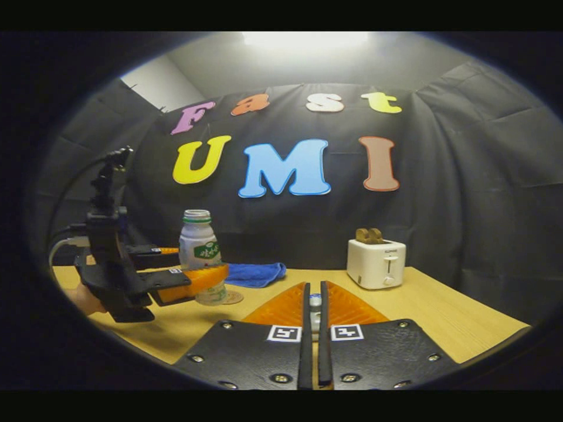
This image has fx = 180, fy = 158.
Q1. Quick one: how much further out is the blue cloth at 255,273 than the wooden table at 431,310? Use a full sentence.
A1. In this image, the blue cloth at 255,273 is behind the wooden table at 431,310 by roughly 338 mm.

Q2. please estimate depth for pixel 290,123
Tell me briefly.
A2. The camera sees pixel 290,123 at a depth of 735 mm.

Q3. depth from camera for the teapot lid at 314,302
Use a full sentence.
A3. The camera sees the teapot lid at 314,302 at a depth of 103 mm.

